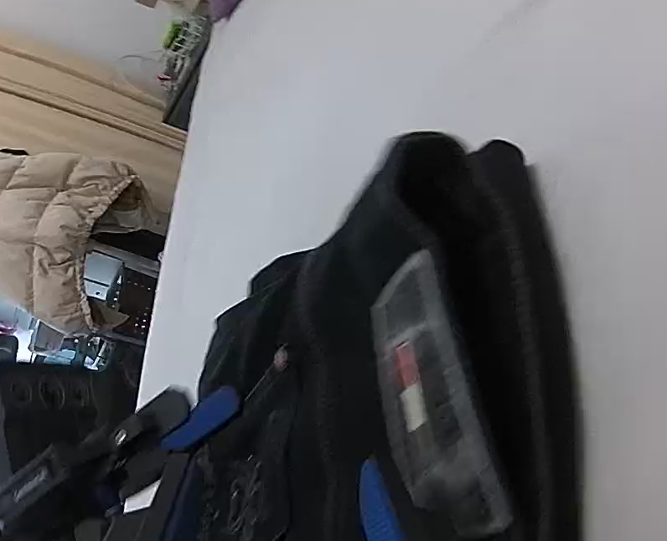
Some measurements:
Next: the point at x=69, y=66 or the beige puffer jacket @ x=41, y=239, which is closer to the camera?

the beige puffer jacket @ x=41, y=239

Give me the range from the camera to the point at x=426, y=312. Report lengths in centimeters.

14.6 cm

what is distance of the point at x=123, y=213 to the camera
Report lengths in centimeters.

157.5 cm

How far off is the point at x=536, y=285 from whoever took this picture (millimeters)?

148 mm

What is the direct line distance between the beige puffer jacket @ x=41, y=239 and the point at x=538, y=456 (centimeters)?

149.2 cm

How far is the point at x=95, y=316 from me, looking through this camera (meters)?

1.484 m

